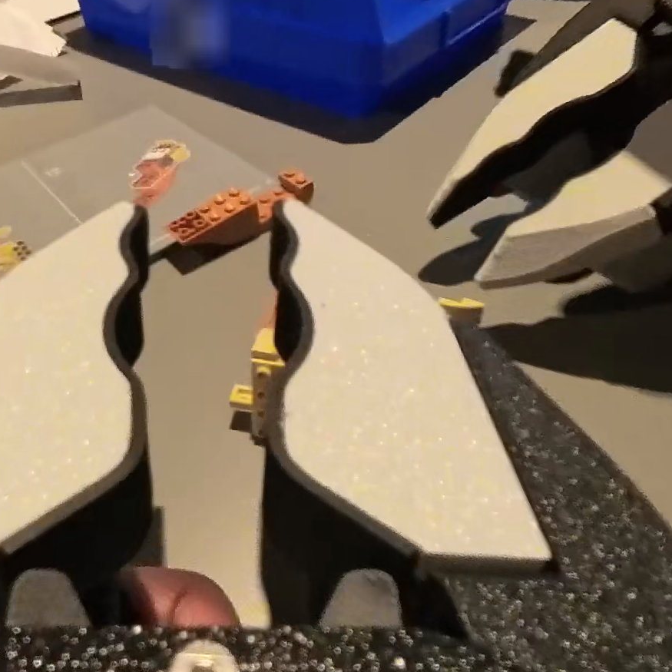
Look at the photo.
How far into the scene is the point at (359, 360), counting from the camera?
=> 3.5 inches
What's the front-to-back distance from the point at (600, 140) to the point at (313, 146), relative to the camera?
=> 3.2 inches
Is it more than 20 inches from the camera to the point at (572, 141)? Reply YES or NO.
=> NO
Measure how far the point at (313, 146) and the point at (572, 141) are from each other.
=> 5.3 inches
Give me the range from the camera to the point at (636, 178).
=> 8.1 inches
